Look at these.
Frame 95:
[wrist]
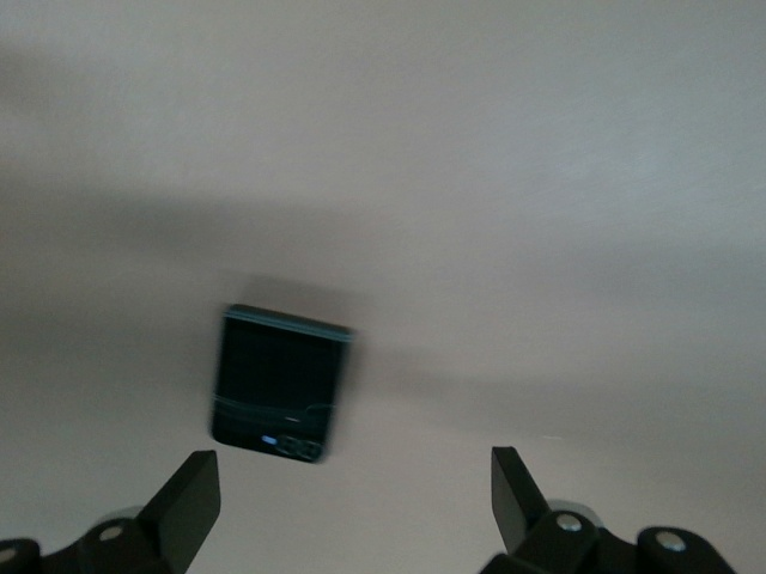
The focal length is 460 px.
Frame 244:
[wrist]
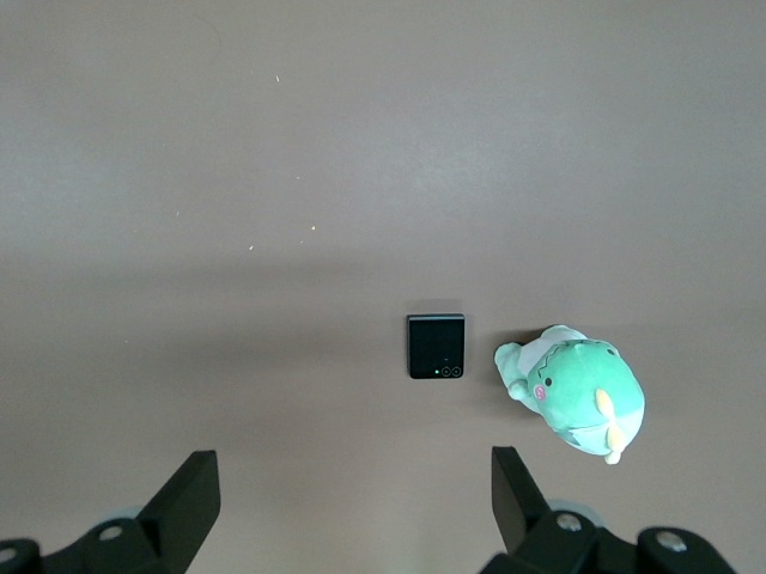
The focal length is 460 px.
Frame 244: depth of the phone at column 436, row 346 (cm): 59
